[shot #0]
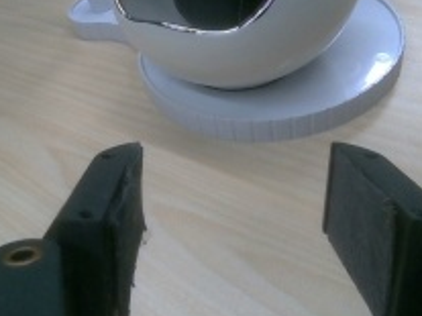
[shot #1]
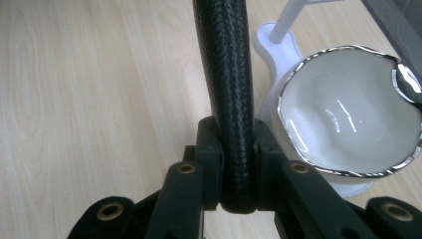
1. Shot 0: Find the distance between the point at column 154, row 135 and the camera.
About 10.2 inches.
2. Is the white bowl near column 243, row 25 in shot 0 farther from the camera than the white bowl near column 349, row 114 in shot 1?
Nope.
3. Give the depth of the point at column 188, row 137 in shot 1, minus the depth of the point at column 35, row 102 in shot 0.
-1.6 inches.
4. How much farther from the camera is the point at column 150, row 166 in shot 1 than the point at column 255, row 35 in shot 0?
1.9 inches.
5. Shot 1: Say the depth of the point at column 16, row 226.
About 8.2 inches.
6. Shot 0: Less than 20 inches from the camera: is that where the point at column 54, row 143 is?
Yep.
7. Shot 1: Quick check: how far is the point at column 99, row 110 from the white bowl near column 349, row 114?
About 11.3 inches.
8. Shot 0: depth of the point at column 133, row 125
About 10.5 inches.
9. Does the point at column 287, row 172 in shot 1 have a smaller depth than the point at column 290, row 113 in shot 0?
Yep.
